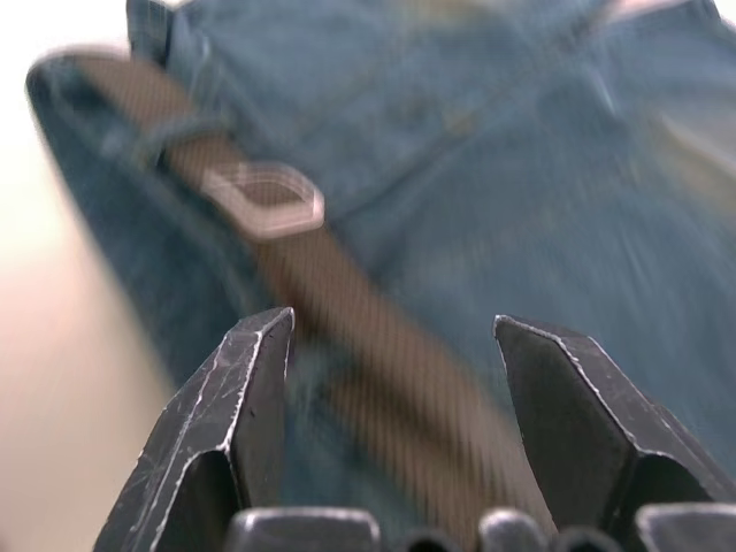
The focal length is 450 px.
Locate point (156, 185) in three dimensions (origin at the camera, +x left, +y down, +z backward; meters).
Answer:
(0.091, -0.038, -0.193)

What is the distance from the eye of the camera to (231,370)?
6.9 centimetres

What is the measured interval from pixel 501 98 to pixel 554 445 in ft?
0.876

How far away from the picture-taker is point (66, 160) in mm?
218

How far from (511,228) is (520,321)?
6.14 inches

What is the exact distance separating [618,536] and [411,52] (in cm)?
31.5

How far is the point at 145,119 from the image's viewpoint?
201 mm

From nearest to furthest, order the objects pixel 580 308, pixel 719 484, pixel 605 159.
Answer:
pixel 719 484 < pixel 580 308 < pixel 605 159

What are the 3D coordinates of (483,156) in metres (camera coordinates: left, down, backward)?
(-0.067, -0.068, -0.263)

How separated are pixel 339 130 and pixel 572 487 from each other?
0.230m

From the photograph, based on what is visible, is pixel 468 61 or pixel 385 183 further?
pixel 468 61

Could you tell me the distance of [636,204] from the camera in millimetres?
253

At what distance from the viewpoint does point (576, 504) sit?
0.222 feet

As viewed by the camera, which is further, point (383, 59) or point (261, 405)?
point (383, 59)

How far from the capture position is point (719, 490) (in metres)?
0.054

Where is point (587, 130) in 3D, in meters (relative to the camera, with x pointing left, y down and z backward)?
(-0.136, -0.090, -0.281)

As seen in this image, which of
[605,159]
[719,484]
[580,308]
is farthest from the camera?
[605,159]

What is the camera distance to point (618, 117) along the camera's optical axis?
11.39 inches

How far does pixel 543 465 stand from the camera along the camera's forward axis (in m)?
0.077

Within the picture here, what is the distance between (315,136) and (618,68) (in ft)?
0.735

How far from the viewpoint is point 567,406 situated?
0.231 feet

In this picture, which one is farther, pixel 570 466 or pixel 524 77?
pixel 524 77

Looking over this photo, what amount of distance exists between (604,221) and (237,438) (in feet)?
0.787
